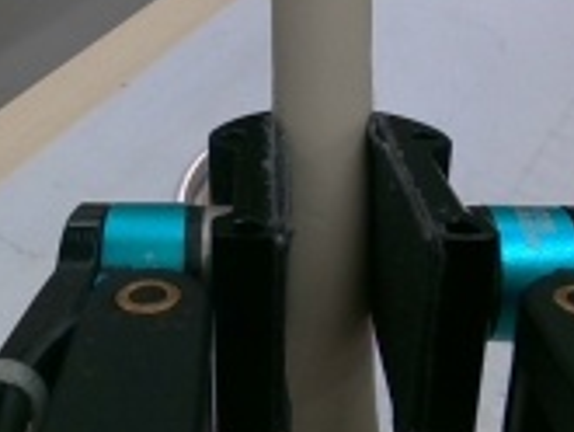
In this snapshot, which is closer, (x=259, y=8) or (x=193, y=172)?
(x=193, y=172)

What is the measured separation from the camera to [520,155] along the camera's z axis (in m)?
0.48

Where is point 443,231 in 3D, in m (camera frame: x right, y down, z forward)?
(0.016, 0.001, 0.078)

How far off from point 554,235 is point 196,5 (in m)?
0.54

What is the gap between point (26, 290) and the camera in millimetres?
418

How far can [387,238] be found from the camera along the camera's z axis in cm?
9.5

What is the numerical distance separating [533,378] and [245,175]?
3.7 cm

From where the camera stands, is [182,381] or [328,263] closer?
[182,381]

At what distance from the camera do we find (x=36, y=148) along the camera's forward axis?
1.607 feet

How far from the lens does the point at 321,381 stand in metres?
0.11

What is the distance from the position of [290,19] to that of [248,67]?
0.45 meters

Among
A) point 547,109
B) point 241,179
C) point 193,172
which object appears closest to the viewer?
point 241,179

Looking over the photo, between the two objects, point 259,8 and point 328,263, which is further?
point 259,8

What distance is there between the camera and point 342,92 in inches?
3.88

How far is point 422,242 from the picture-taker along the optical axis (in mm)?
80

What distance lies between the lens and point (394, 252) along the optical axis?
92 mm

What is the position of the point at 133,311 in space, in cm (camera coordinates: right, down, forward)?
(-1.4, 0.9, 7.0)

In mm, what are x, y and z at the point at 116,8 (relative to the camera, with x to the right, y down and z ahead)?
(-393, -476, 1684)

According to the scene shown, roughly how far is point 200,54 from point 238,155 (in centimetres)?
47.3

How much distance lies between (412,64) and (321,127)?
0.46 m

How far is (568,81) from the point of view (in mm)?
521

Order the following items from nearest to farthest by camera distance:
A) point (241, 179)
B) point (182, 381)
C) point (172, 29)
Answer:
point (182, 381), point (241, 179), point (172, 29)

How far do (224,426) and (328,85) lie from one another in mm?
44
